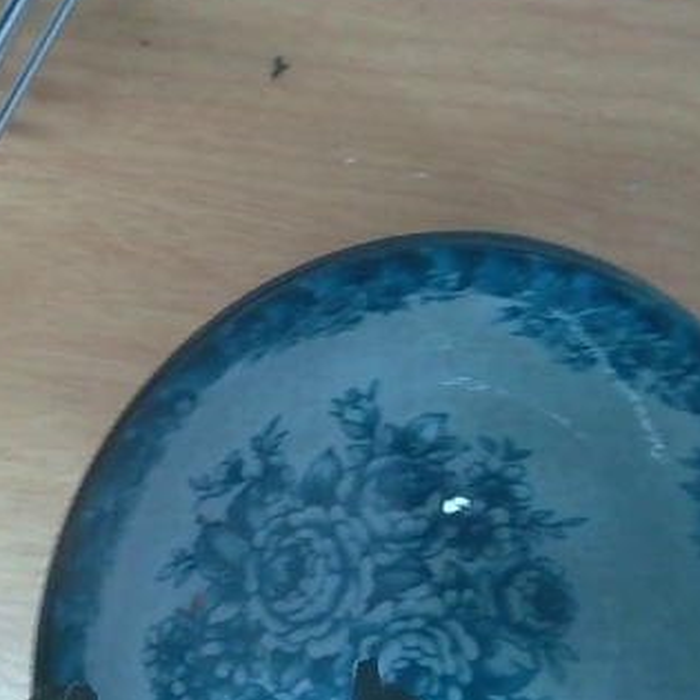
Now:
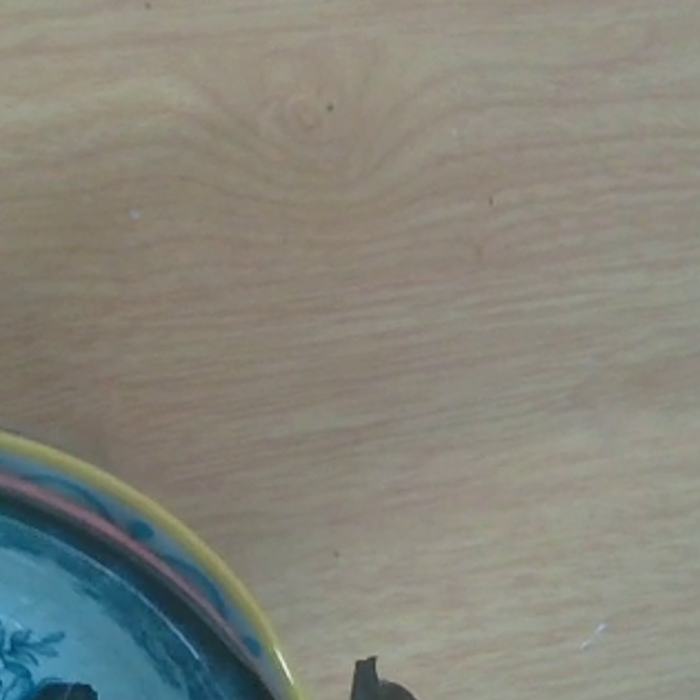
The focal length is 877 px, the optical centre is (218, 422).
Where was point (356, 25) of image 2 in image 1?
out of view
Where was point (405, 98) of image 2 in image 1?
out of view
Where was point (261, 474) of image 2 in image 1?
hidden
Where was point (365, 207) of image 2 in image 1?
out of view
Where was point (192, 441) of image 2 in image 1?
hidden
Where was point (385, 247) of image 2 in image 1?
out of view
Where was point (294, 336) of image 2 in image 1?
out of view
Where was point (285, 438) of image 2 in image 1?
hidden
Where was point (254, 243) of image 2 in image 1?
out of view
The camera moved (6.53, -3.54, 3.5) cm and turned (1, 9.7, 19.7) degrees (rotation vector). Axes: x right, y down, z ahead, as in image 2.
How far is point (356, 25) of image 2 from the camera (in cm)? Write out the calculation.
Same point in image 1: out of view, so can't triangulate
Depth ~ 22.7 cm
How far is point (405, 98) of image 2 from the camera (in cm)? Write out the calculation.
Same point in image 1: out of view, so can't triangulate
Depth ~ 22.8 cm
